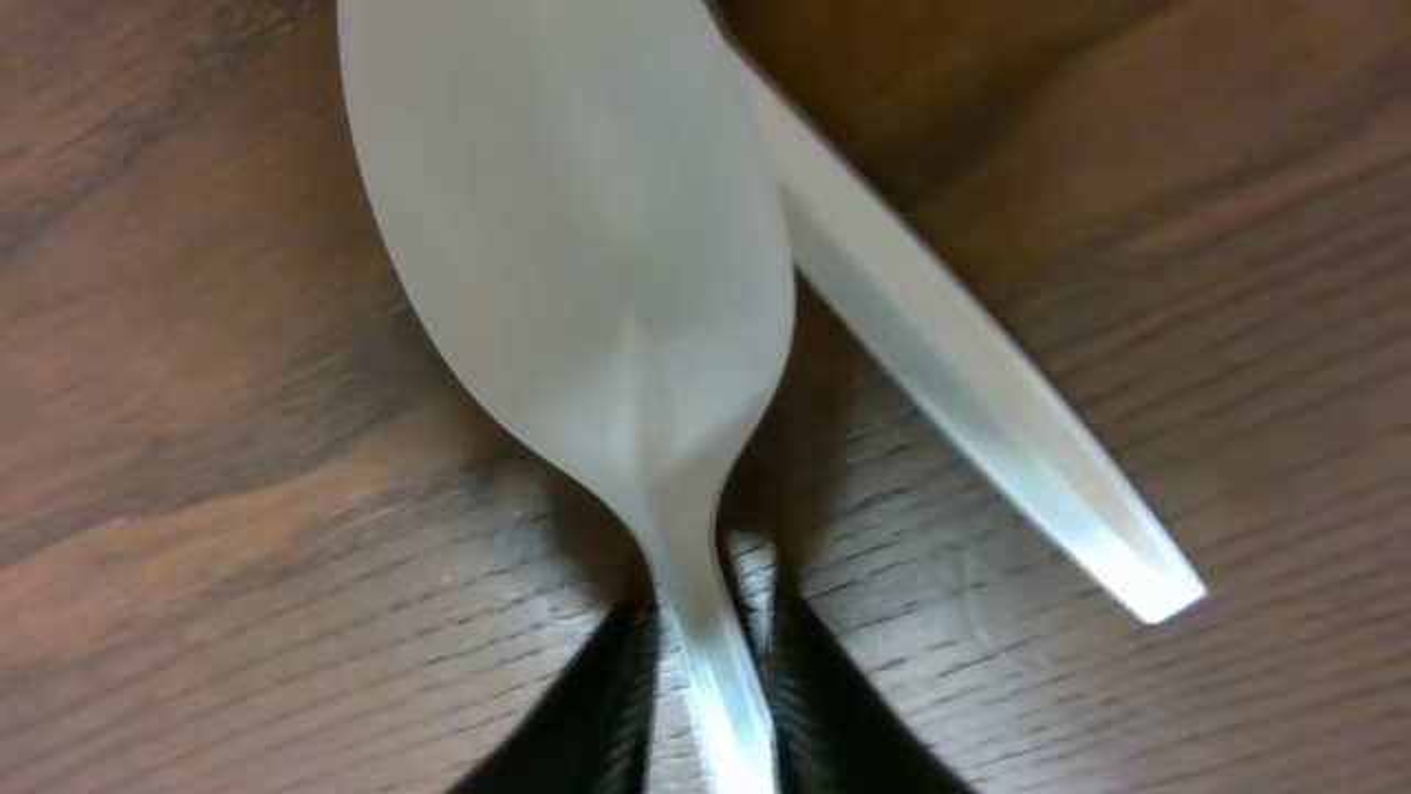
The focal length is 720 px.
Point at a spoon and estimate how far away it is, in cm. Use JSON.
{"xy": [565, 162], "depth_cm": 7.2}
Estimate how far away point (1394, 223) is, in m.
0.072
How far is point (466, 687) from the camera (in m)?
0.101
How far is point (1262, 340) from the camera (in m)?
0.077
